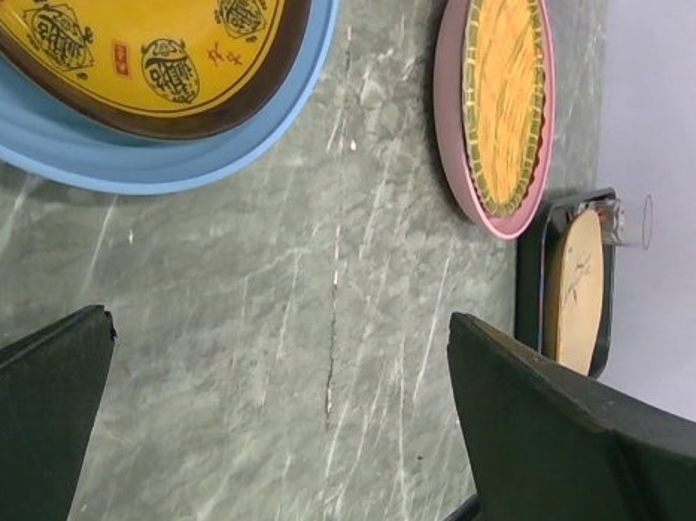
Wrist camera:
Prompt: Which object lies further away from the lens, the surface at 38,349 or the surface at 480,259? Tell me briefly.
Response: That's the surface at 480,259.

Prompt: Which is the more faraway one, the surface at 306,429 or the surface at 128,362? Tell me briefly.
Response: The surface at 306,429 is deeper.

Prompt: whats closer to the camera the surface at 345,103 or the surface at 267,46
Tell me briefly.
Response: It looks like the surface at 267,46 is nearer.

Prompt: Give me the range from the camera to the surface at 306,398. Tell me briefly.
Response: I'd estimate 28.5 cm.

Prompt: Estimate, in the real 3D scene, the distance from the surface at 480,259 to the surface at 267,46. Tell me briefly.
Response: 29.0 cm or so.

